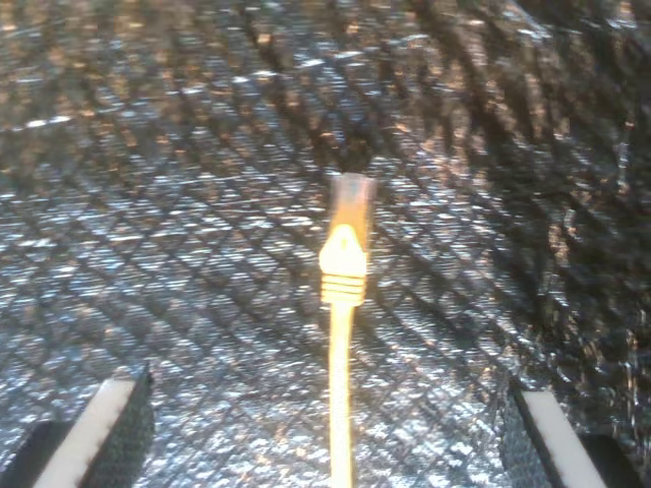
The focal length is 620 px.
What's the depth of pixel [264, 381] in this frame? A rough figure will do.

19 cm

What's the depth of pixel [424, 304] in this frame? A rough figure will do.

19 cm

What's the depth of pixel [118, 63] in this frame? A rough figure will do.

17 cm

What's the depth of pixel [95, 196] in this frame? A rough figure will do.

18 cm

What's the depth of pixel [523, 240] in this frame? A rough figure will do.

19 cm

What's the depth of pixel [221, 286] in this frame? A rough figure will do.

19 cm

